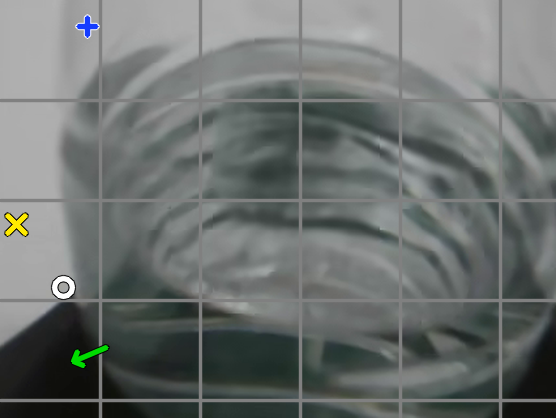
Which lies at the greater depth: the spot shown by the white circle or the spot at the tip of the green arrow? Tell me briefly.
My answer is the spot shown by the white circle.

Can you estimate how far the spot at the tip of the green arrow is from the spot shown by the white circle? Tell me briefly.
It comes to 9.4 centimeters.

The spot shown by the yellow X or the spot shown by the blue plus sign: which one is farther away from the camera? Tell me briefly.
The spot shown by the blue plus sign is the farther one.

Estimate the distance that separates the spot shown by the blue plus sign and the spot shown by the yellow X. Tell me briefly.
Estimated: 15.0 centimeters.

